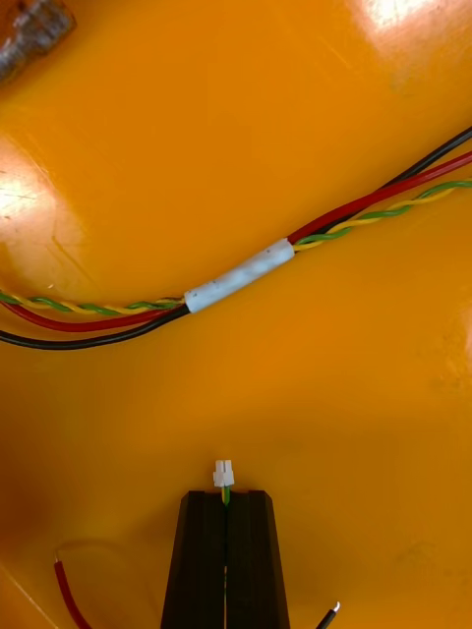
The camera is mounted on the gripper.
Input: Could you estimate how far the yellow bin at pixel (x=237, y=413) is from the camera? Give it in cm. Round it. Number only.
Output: 9
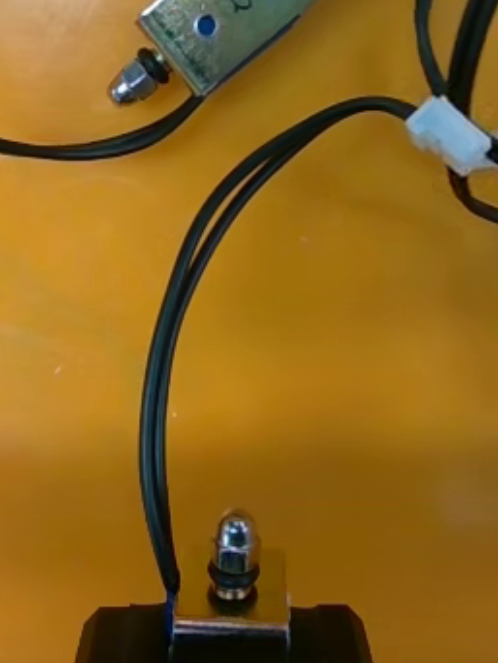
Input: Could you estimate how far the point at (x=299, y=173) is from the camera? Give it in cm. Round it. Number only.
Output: 12
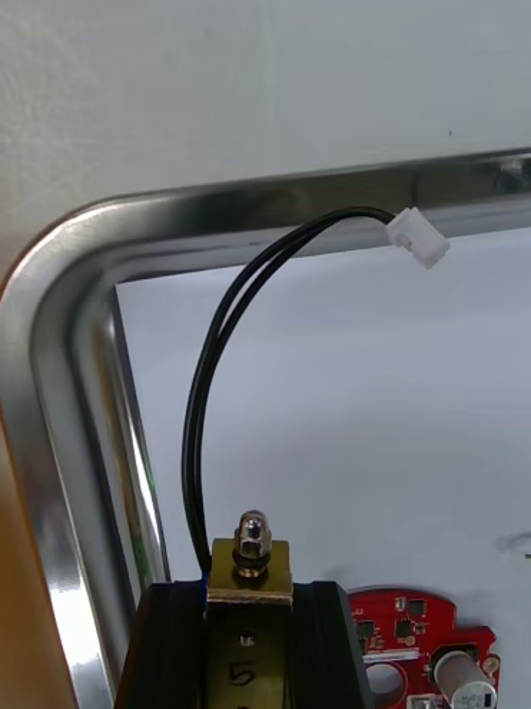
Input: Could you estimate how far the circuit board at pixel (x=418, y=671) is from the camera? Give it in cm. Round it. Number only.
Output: 21
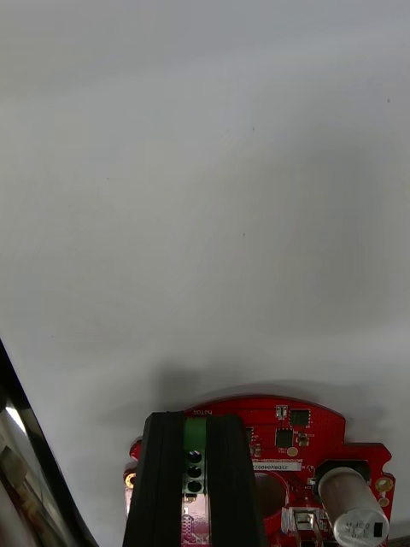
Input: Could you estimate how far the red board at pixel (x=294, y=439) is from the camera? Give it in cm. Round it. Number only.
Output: 11
